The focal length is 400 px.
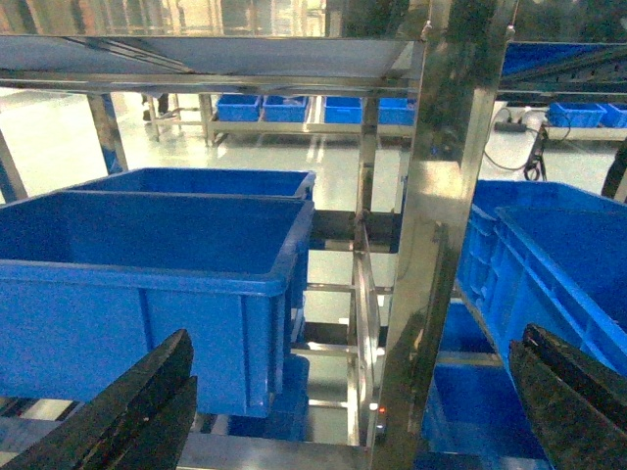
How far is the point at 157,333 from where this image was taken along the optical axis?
1.268 feet

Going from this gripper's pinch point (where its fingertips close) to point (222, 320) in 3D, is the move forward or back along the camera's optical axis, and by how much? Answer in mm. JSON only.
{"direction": "forward", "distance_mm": 273}

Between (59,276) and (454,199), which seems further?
(59,276)

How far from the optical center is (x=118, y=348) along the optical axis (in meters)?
0.40

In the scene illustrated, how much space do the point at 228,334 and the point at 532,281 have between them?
0.33 metres

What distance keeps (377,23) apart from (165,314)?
307mm

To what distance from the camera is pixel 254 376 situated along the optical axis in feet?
1.32

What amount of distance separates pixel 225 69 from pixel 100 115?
2.436ft

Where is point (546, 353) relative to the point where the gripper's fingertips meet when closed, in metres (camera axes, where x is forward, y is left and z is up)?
(-0.011, -0.042, -0.002)

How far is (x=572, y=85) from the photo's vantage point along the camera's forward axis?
51.4 cm

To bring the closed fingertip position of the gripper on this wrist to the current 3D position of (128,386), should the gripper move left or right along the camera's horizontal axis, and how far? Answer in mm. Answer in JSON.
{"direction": "left", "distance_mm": 46}

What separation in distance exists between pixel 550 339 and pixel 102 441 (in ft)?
0.30

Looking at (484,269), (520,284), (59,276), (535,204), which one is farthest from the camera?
(535,204)

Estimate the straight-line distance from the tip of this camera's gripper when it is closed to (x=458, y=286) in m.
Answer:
0.68

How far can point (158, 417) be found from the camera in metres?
0.08

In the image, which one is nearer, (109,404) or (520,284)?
(109,404)

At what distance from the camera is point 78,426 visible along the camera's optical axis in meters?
0.07

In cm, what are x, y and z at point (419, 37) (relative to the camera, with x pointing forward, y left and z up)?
(19.2, -4.7, 10.2)

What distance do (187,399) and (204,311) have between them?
286mm

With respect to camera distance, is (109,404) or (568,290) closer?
(109,404)

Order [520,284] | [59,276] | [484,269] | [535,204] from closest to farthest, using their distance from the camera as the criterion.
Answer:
[59,276], [520,284], [484,269], [535,204]

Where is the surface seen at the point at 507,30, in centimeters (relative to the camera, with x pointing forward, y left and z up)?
(19.7, -9.2, 10.7)

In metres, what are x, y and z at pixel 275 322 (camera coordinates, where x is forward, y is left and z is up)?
(0.386, 0.045, -0.075)

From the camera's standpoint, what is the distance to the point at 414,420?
13.20 inches

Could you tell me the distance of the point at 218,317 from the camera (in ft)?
1.22

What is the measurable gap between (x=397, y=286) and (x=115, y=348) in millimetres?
310

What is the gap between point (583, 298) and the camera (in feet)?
1.12
